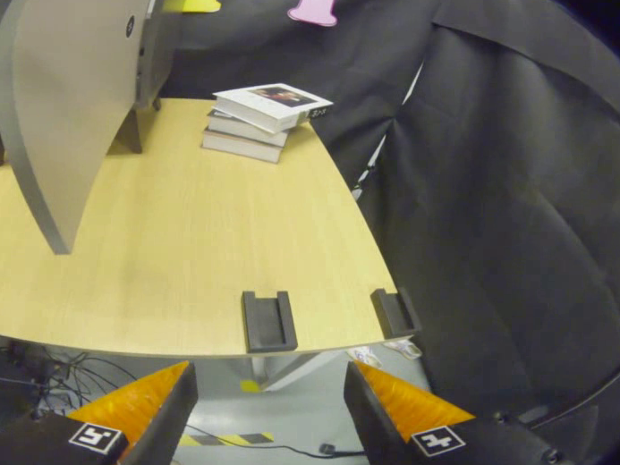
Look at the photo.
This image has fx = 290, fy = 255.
Of the spot at pixel (195,262) and the spot at pixel (170,342), is the latter farther from the camera? Return JSON.
Answer: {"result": false}
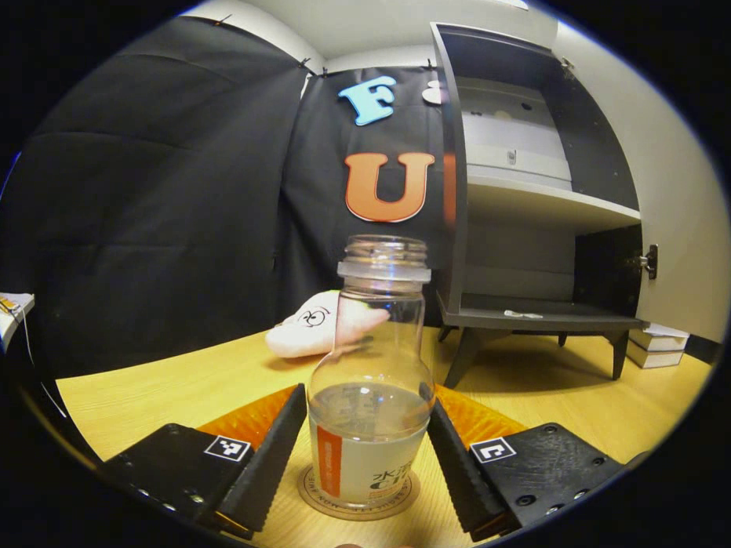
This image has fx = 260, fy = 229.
Of the spot at pixel (201,254) and the spot at pixel (459,180), is the latter farther from the camera? Return JSON.
Answer: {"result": false}
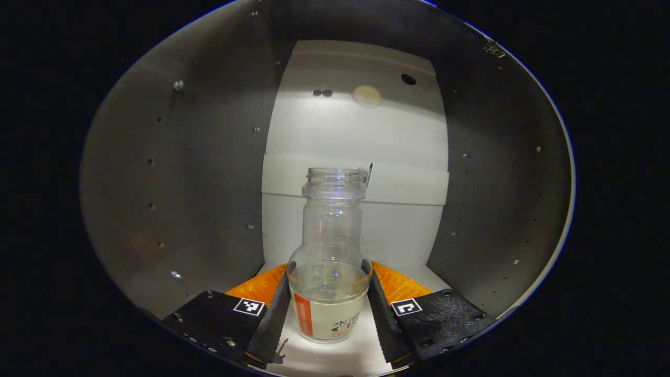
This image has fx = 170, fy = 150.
Of the spot at pixel (246,202) and the spot at pixel (402,129), is the latter farther from the camera? Return JSON.
Answer: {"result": true}
